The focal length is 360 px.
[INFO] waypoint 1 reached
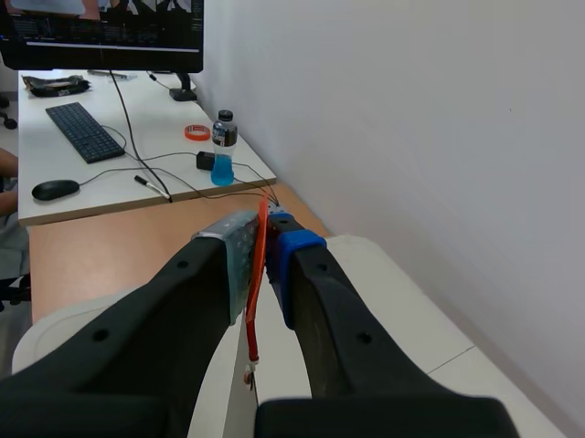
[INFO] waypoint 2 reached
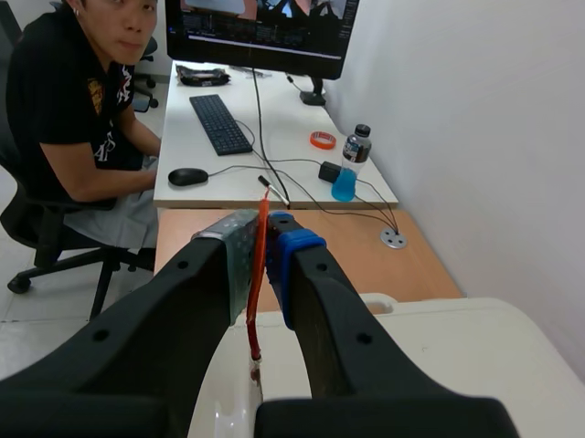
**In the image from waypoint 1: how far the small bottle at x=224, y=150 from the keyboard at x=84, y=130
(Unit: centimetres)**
51.3cm.

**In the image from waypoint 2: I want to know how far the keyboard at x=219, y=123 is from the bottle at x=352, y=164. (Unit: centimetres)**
51.0cm.

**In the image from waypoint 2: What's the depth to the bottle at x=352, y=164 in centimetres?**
96.3cm.

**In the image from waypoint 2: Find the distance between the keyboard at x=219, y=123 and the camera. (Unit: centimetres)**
120.9cm.

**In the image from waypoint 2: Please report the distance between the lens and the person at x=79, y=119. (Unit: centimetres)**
82.6cm.

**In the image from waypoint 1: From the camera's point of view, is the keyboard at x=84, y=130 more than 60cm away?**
Yes.

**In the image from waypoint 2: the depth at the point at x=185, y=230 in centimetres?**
84.6cm.

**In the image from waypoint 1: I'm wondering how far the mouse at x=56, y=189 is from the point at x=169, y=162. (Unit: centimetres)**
31.9cm.

